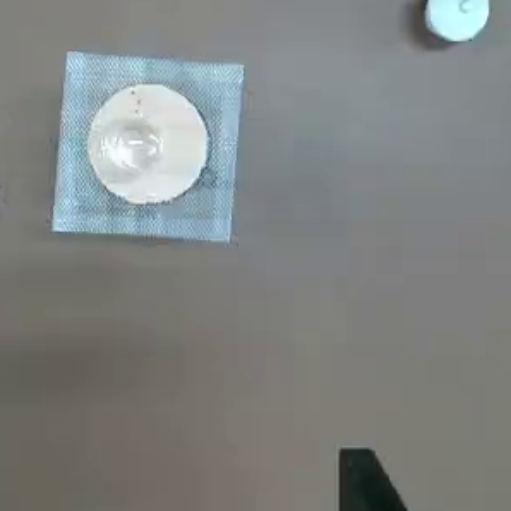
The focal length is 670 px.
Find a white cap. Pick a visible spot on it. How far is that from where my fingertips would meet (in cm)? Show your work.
Where the fingertips would meet: at (149, 455), depth ≈ 15.6 cm
White cap: at (456, 9), depth ≈ 54.6 cm
Forward = object depth - fingertip depth = 54.6 - 15.6 = 39.0 cm
Right of the fingertips ≈ 23.3 cm
Down from the fingertips ≈ -23.1 cm
Distance = √(forward² + right² + down²) = √(39.0² + 23.3² + (-23.1)²) = 51.0 cm
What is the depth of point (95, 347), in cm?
60.6
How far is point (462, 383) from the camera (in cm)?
60.7
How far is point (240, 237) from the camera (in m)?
0.60
